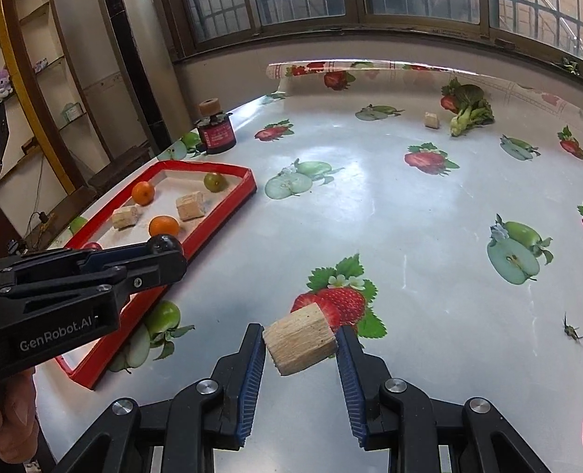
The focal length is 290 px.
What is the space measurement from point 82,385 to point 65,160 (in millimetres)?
2046

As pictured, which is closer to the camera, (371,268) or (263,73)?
(371,268)

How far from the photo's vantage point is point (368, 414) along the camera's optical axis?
0.067 metres

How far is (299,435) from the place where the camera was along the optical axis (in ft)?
0.489

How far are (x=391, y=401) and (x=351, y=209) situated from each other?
0.240 m

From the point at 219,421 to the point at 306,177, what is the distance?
0.316 m

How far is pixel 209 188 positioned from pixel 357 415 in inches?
13.28

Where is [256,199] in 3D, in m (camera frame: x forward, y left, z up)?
(0.339, 0.042, 0.045)

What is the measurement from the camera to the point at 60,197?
63.21 inches

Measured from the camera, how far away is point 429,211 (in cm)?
27.3

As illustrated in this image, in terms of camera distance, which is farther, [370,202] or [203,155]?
[203,155]

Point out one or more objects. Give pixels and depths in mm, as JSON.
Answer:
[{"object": "pale wood block", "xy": [301, 346], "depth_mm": 104}]

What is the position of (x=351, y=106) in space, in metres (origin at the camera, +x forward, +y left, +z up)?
(0.525, -0.118, 0.262)

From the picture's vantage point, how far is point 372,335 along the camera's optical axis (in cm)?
19.2

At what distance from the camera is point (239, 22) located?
1.545 m

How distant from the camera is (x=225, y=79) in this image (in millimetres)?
1682

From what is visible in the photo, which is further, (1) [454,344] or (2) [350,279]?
(2) [350,279]

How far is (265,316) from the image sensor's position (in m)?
0.220
